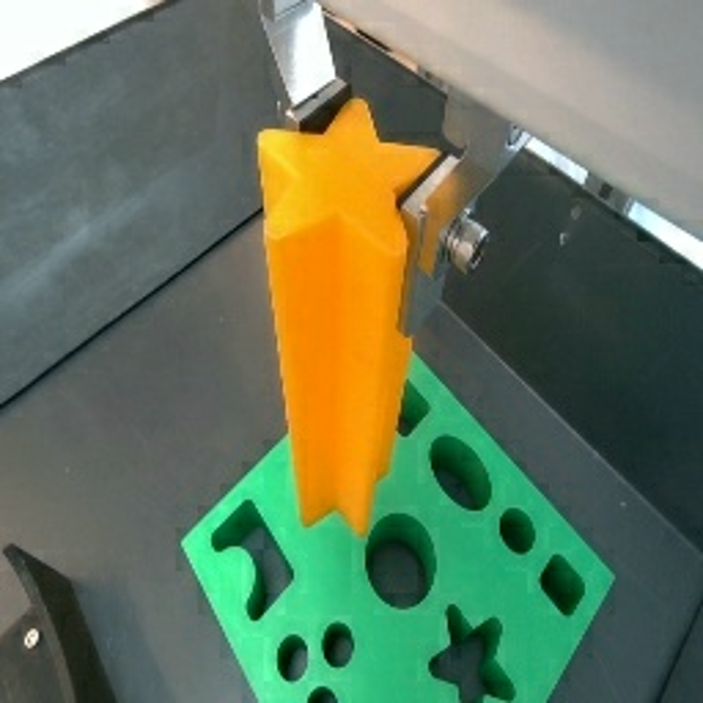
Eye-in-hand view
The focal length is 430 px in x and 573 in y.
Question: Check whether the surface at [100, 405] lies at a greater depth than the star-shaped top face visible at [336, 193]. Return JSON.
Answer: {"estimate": true}

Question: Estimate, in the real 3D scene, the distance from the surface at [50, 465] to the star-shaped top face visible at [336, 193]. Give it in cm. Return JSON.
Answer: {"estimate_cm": 41.8}

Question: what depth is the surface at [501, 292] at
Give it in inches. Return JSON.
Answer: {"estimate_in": 17.2}

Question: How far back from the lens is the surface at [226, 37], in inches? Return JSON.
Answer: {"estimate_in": 27.2}

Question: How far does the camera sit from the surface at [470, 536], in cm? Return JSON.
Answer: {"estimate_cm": 32.3}

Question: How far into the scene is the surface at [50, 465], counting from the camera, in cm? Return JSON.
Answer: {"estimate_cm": 40.7}

